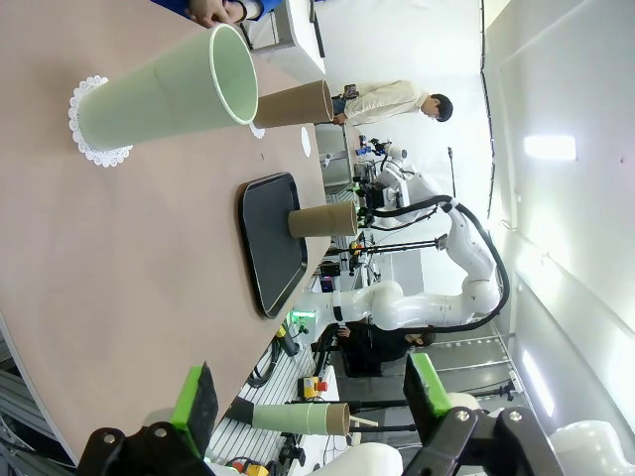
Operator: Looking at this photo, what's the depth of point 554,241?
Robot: 279cm.
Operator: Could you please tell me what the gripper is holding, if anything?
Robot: The gripper's jaws are open and it isn't holding anything.
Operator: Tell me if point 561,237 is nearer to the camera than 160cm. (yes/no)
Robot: No.
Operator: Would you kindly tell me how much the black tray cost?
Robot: I can't tell from the photo.
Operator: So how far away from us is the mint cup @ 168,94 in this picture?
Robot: 24cm.
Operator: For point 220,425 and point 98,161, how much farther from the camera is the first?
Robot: 39cm.
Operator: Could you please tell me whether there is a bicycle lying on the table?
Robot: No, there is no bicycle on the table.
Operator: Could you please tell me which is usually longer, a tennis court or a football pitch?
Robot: A football pitch.
